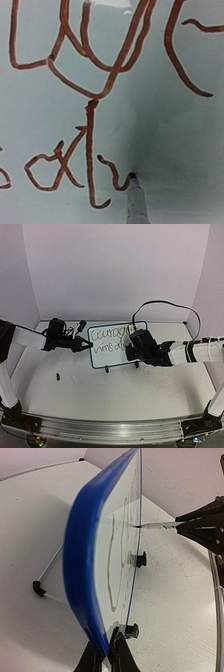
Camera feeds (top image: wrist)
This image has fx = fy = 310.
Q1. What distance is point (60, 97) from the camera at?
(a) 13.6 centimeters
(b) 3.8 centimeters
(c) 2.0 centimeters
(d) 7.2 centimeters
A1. a

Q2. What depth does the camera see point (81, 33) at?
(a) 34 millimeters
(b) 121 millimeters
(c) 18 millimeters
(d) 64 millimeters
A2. b

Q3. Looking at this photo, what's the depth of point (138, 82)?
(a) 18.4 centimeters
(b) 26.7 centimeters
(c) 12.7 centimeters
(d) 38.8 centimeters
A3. c

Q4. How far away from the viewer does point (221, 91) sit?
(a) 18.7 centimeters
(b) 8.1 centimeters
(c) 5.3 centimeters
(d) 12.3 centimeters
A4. d

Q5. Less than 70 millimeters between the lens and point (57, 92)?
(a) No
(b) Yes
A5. a

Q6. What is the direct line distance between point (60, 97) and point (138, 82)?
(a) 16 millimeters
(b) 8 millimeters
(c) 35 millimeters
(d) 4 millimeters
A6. c

